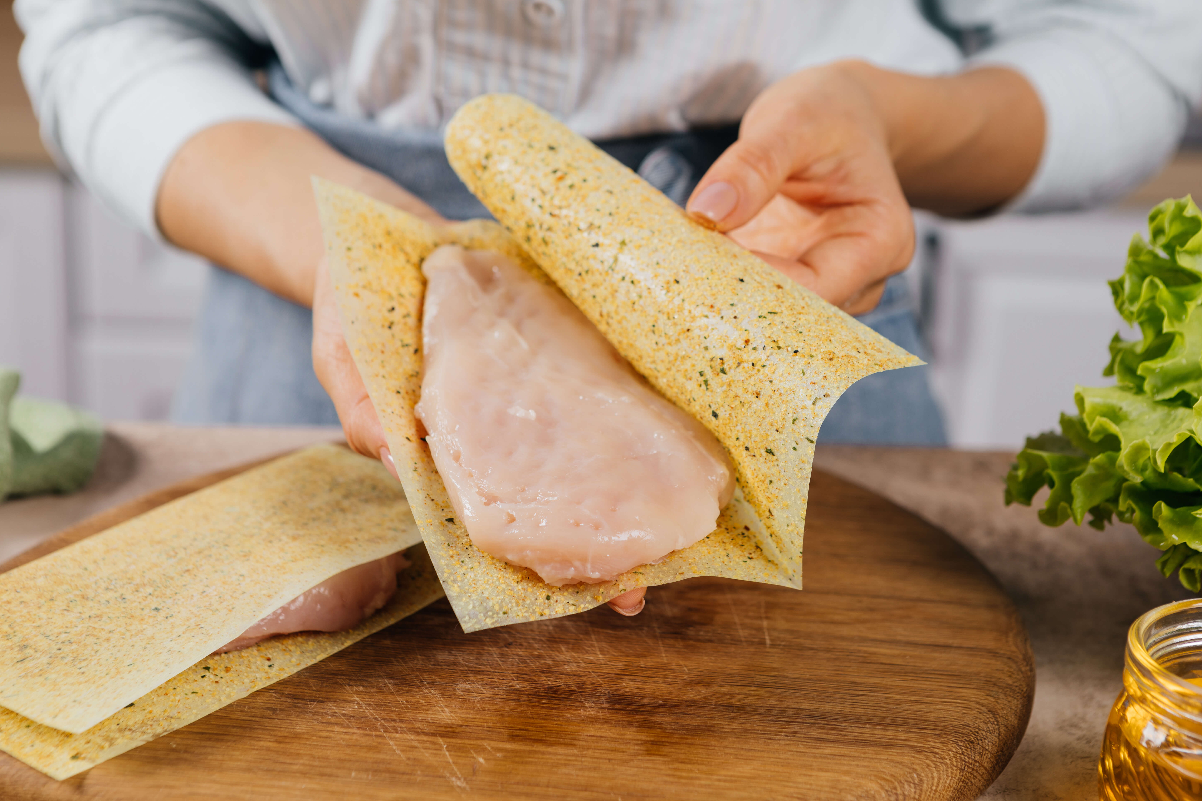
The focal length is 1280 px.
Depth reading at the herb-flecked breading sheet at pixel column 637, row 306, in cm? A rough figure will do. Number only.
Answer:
52
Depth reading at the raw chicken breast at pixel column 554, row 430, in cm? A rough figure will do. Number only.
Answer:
50
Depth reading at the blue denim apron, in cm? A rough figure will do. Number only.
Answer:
78
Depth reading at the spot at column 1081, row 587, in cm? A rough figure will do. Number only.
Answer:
58
